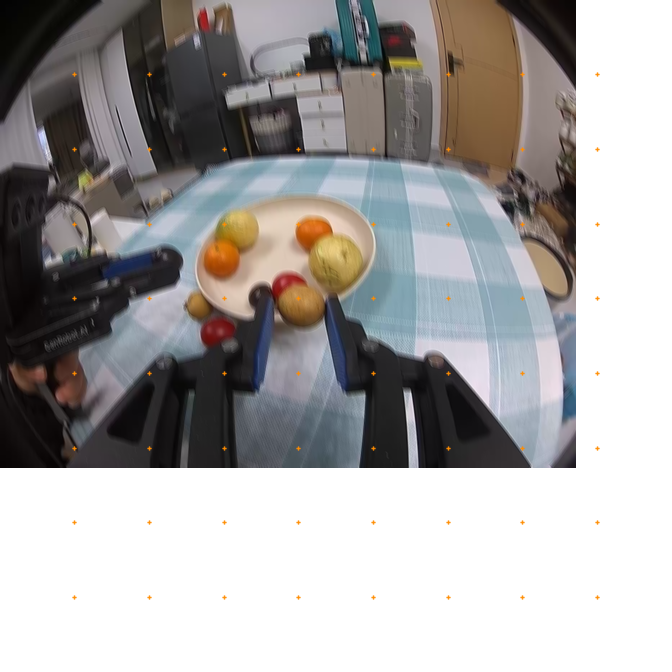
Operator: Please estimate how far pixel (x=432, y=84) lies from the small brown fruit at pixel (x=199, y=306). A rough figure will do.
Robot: About 237 cm.
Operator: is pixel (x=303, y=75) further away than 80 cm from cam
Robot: Yes.
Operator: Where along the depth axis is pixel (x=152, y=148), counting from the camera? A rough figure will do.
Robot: About 219 cm.
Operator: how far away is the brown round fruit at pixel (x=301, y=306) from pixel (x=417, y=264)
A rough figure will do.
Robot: About 17 cm.
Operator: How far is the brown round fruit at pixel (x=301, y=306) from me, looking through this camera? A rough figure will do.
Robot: About 11 cm.
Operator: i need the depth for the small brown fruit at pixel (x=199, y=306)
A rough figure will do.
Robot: About 20 cm.
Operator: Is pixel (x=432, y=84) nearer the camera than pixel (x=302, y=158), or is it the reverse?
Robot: Pixel (x=302, y=158).
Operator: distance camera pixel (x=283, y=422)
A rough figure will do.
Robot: About 13 cm.
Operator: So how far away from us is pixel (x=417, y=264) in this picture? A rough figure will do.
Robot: About 22 cm.
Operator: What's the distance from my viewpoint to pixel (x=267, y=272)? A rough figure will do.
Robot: About 25 cm.
